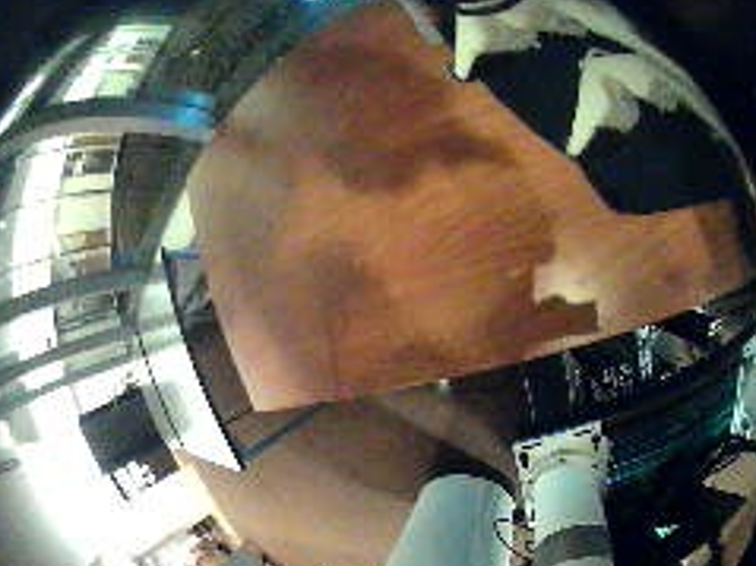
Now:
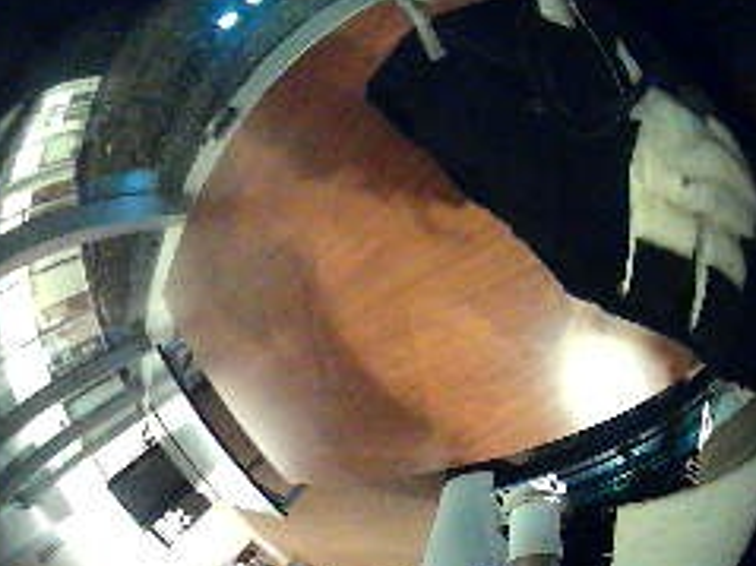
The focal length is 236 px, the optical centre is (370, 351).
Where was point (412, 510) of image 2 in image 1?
[380, 508]
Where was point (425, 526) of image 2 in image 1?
[392, 529]
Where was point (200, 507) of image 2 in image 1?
[167, 467]
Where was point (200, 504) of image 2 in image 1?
[167, 463]
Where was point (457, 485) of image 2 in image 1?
[440, 484]
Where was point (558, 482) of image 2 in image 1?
[602, 436]
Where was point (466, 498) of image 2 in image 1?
[452, 498]
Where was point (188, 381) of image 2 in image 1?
[188, 316]
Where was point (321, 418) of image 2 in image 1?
[321, 289]
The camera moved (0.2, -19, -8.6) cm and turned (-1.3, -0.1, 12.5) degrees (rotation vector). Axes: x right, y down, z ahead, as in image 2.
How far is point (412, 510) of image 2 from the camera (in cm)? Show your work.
Match in image 1: (380, 508)
Lens distortion: too large to triangulate
Depth by eye ~ 164.4 cm
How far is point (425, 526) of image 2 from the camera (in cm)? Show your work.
Match in image 1: (392, 529)
Lens distortion: too large to triangulate
Depth by eye ~ 168.2 cm
